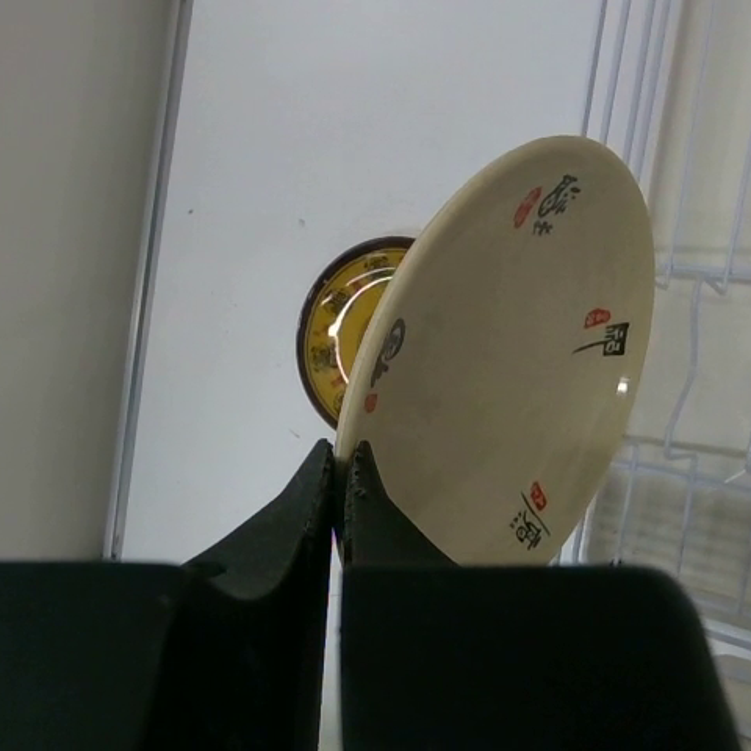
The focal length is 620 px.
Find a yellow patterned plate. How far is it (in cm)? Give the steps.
Position in the image: (344, 296)
Opposite edges: (307, 395), (370, 242)
Apparent size = sqrt((370 - 307)**2 + (395 - 242)**2) = 165 px
Actual size ~ 12.3 cm
Distance = focal length * actual size / apparent size = 620 * 12.3 / 165 = 46.2 cm
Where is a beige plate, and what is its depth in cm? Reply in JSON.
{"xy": [498, 366], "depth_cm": 19.7}
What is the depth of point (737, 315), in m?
0.336
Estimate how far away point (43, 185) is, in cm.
52.3
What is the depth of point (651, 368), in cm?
35.7
